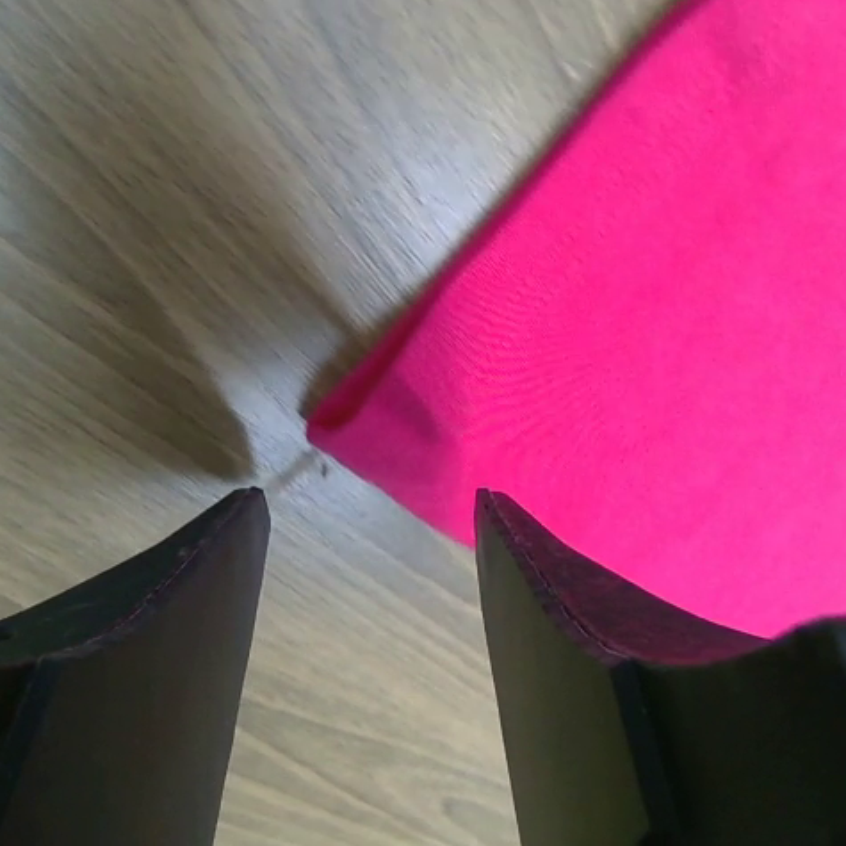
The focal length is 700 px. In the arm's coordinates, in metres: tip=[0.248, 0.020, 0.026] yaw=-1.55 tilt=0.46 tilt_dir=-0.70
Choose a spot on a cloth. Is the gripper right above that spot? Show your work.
Cloth: at (690, 348)
Spot straight below the gripper: (351, 466)
Offset right in the image ≈ 0.087 m
Offset up in the image ≈ 0.018 m
Image right, in the arm's axes = (cos(yaw), sin(yaw)) = (cos(-1.55), sin(-1.55)) = (0.021, -1.000)
Image up, in the arm's axes = (-sin(yaw), cos(yaw)) = (1.000, 0.021)
Move = offset right × image right + offset up × image up = 0.087 × (0.021, -1.000) + 0.018 × (1.000, 0.021) = (0.020, -0.087) m
New position = tip + move = (0.248, 0.020) + (0.020, -0.087) = (0.268, -0.067) m
Distance to move = √(0.020² + (-0.087)²) = 0.089 m
Lined up (within 0.02 m)? 0.089 ≥ 0.02, so no
